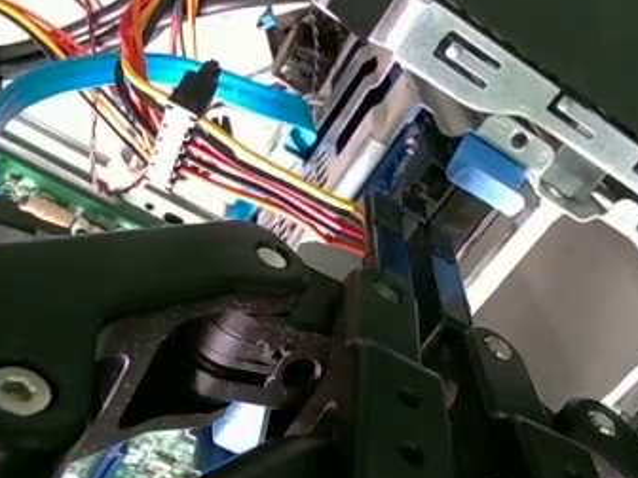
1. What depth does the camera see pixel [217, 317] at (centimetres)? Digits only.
10.8
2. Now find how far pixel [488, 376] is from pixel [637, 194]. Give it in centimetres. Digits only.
6.5
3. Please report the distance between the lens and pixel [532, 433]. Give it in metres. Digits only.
0.097
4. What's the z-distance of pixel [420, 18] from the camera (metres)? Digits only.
0.131
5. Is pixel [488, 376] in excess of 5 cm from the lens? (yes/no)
Yes.
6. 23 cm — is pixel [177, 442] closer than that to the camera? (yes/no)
No.
